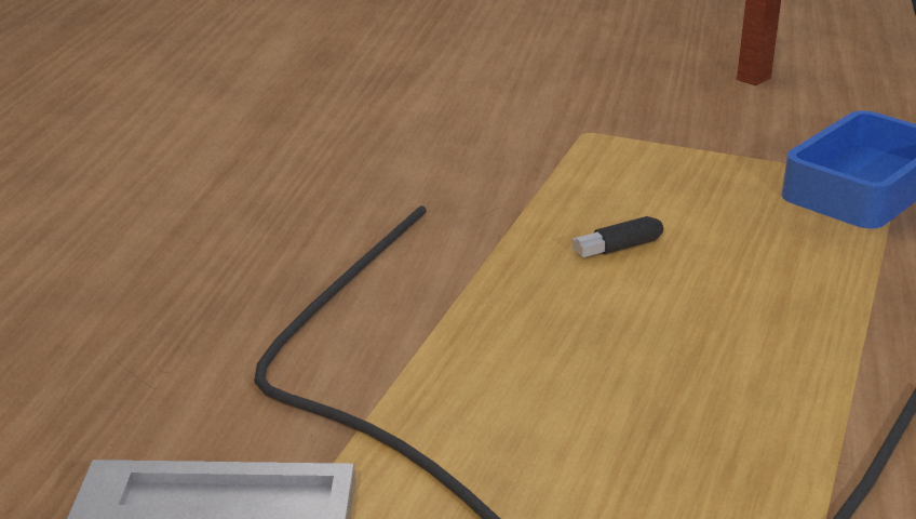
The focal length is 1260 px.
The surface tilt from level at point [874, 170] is 0°.
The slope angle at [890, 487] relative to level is 0°.
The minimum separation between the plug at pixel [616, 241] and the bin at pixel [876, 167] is 97 millimeters.
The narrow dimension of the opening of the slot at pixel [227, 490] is 21 millimeters.
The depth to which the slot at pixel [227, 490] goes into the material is 6 millimeters.
